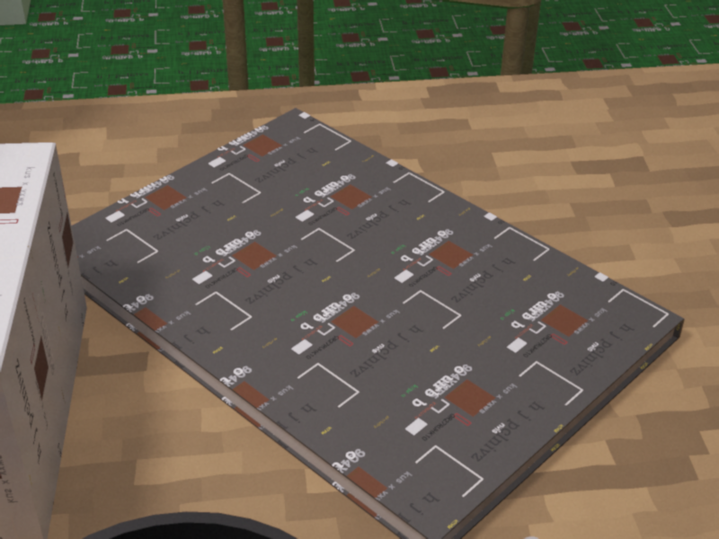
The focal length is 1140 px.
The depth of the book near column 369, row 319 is 43 cm.
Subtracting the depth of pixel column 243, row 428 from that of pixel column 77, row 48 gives 181 cm.
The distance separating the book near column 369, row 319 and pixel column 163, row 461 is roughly 9 cm.
